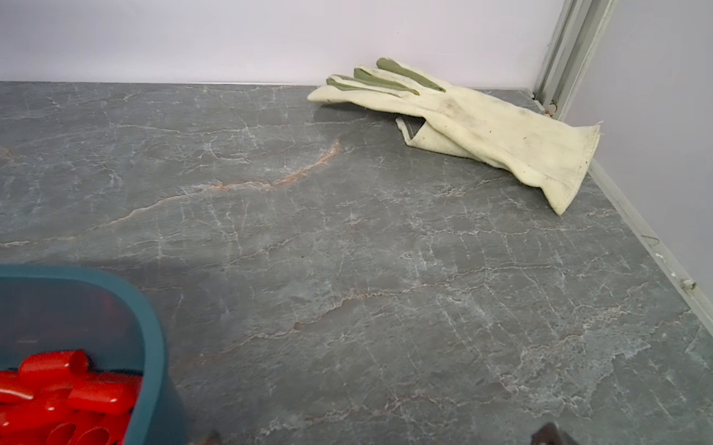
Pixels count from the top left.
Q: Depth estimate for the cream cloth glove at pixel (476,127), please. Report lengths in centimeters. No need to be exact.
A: That's 30 cm.
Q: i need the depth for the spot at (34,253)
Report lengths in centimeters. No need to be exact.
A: Roughly 24 cm from the viewpoint.
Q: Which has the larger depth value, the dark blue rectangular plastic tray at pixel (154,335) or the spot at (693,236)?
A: The spot at (693,236).
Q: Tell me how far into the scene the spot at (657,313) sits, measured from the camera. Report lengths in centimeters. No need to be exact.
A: That's 21 cm.
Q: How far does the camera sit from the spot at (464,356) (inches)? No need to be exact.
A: That's 7 in.
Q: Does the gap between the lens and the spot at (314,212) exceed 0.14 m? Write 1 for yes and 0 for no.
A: 1
